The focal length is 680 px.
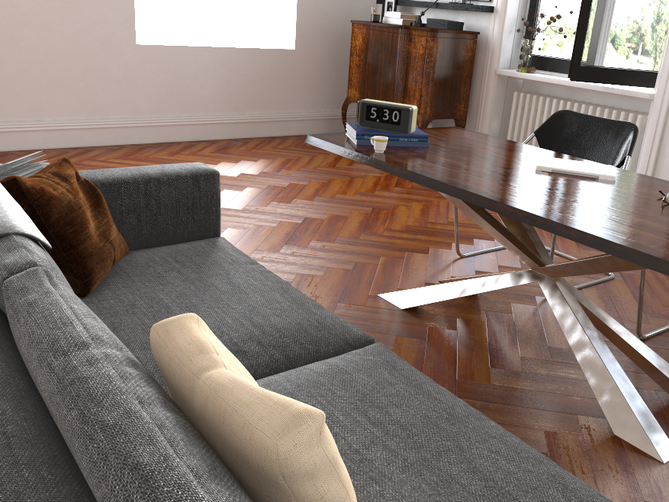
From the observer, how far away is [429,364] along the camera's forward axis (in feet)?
9.01

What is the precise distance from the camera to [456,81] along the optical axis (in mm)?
6149

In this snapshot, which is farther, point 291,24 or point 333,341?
point 291,24

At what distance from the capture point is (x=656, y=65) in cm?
505

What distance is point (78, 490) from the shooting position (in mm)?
1010

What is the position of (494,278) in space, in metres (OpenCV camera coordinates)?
(0.70, 0.12, 2.94)

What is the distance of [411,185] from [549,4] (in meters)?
2.08

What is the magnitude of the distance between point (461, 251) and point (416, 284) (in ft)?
2.19

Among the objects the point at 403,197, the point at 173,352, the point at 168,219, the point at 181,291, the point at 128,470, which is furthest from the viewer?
the point at 403,197

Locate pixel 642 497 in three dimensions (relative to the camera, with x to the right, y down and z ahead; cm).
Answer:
(95, 76, 204)

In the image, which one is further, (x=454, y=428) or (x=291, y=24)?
(x=291, y=24)

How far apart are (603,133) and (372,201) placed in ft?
5.85

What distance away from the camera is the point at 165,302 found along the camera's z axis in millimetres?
2238

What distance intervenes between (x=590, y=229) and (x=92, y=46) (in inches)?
196

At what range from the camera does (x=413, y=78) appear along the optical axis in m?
6.09

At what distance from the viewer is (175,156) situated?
5908 millimetres

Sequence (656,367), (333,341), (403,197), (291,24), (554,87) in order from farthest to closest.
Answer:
(291,24) → (554,87) → (403,197) → (656,367) → (333,341)

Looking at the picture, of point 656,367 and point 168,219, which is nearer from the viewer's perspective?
point 656,367

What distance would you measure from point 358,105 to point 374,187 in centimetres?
224

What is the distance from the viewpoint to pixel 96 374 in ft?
3.49

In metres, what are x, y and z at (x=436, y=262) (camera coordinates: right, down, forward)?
(0.59, 0.06, 3.88)

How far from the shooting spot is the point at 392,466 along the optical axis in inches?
59.3

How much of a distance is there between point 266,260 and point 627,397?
6.60 ft
